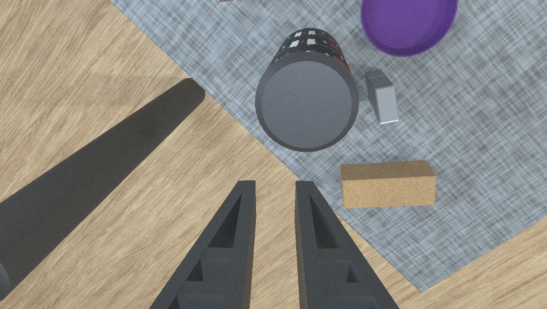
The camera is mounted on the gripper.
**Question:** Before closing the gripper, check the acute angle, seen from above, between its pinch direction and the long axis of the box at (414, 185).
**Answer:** 6 deg.

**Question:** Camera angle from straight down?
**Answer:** 24 deg.

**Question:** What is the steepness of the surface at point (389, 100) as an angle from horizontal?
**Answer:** 0 deg.

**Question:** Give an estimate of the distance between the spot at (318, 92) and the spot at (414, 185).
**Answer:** 164 mm.

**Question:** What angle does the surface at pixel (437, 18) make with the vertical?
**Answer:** 90 deg.

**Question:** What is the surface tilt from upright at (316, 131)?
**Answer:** 90 deg.

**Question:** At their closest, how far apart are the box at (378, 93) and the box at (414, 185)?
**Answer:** 56 mm.

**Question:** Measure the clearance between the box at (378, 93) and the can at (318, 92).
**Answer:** 19 mm.

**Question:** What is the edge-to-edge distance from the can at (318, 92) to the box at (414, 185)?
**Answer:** 70 mm.

